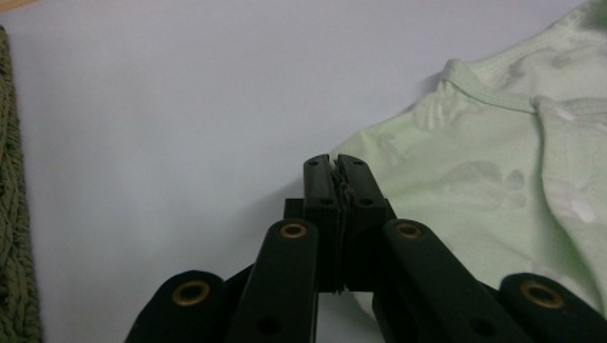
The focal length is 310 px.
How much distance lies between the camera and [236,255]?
0.12 metres

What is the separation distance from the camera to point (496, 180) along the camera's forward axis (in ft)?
0.36

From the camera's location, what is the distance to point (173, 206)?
13.4 centimetres

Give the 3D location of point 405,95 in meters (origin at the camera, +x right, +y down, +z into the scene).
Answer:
(0.052, -0.039, 0.158)

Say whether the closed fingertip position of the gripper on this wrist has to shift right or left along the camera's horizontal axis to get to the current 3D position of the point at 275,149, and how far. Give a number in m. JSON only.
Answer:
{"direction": "left", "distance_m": 0.023}

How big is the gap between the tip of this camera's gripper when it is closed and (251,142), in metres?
0.05

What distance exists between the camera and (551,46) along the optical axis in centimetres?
16.8

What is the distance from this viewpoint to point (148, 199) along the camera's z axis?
0.14m

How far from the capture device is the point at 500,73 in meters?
0.16

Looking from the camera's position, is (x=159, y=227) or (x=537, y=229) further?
(x=159, y=227)

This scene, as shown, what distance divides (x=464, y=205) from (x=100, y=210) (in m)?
0.15

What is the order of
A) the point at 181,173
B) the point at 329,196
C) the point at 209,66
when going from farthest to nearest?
the point at 209,66 > the point at 181,173 > the point at 329,196

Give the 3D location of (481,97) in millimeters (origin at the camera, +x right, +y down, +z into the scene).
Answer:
(81, -34, 140)

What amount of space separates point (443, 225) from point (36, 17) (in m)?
0.28

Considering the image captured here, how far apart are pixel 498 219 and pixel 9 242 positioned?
0.597ft

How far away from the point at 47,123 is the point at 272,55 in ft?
0.41

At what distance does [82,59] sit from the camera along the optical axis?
186 millimetres

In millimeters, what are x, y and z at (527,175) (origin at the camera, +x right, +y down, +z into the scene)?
(81, 1, 112)

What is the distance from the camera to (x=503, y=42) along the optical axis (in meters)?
0.17

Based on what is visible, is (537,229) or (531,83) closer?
(537,229)

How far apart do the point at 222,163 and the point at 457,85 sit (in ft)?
0.38

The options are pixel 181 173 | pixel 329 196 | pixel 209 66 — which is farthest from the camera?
pixel 209 66

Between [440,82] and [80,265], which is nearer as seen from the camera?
[80,265]

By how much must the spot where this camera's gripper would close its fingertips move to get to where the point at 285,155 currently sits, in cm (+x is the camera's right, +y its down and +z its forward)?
(-1.8, -1.5, 3.1)

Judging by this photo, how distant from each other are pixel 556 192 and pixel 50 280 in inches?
7.46

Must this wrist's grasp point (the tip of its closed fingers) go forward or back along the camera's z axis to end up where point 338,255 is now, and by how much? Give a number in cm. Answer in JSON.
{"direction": "back", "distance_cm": 3.3}

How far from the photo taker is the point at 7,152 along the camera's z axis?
0.477 ft
